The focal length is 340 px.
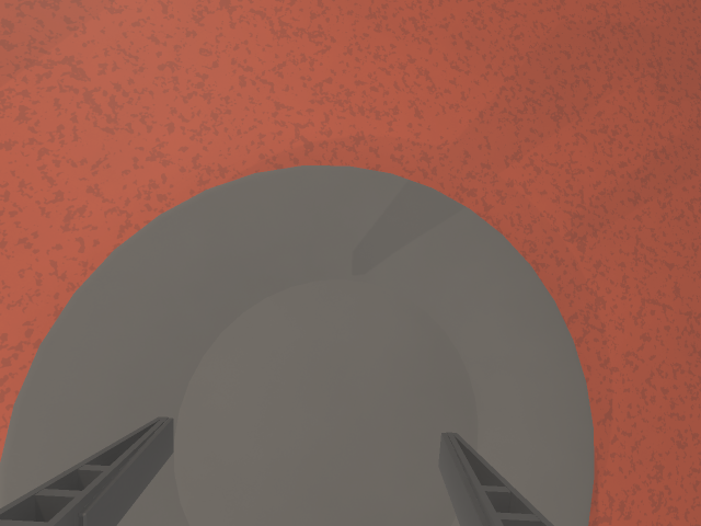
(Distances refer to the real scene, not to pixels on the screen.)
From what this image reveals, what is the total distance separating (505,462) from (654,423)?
0.11 metres

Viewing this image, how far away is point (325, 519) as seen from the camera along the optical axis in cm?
16.5

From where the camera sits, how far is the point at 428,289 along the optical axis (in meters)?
0.19

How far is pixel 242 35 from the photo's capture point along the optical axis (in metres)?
0.20

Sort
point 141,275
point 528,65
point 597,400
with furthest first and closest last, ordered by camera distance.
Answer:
point 528,65 → point 597,400 → point 141,275

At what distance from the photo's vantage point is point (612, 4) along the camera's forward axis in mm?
256

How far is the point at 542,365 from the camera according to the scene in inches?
7.32

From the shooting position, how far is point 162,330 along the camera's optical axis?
0.16 m

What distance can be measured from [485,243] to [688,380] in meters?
0.18

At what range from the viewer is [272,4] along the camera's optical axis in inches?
7.93

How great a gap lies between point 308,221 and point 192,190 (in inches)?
2.52

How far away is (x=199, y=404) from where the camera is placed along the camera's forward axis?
0.16 meters

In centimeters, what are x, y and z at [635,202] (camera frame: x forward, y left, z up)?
(23.5, -19.8, 4.2)

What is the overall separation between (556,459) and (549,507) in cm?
2.4

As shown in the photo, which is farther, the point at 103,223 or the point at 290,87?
the point at 290,87

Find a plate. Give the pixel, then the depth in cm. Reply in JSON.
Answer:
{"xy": [311, 359], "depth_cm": 17.4}

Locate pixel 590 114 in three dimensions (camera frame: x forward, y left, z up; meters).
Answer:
(0.238, -0.169, 0.104)

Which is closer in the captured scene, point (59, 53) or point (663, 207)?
point (59, 53)
